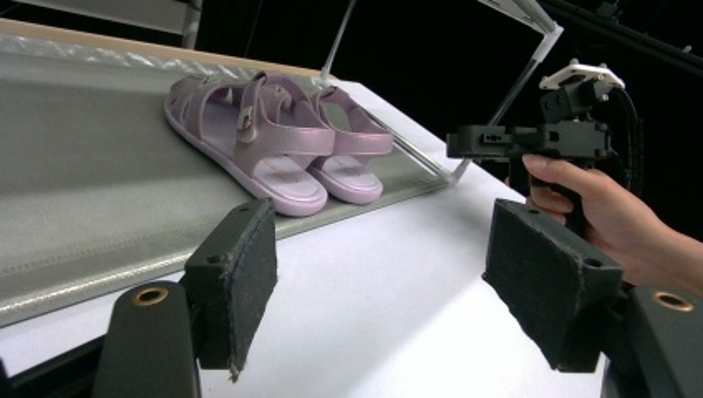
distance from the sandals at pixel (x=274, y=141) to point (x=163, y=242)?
3.4 inches
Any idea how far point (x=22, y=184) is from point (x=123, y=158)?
2.2 inches
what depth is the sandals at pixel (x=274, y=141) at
8.9 inches
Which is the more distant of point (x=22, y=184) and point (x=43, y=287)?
Point (x=22, y=184)
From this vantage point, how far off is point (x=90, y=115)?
9.9 inches
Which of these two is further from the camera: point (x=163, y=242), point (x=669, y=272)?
Point (x=669, y=272)
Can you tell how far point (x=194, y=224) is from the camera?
8.3 inches
